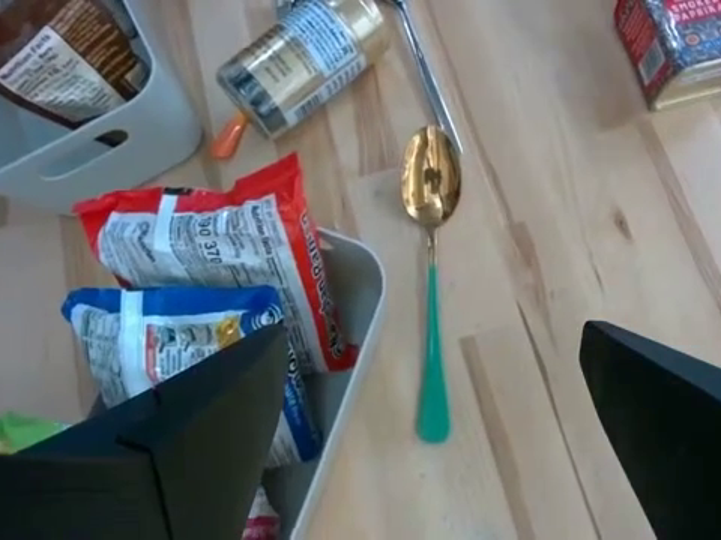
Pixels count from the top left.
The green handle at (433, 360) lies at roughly 31.0 centimeters from the camera.
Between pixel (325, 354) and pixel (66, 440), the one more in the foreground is pixel (66, 440).
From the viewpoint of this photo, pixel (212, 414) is 7.5 centimeters away.
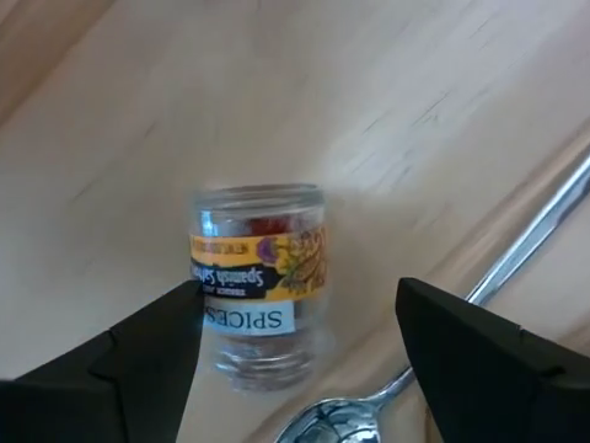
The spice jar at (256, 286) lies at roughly 10.2 centimeters from the camera.
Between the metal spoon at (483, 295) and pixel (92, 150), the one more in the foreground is pixel (92, 150).
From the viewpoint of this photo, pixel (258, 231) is 10.0 centimeters away.
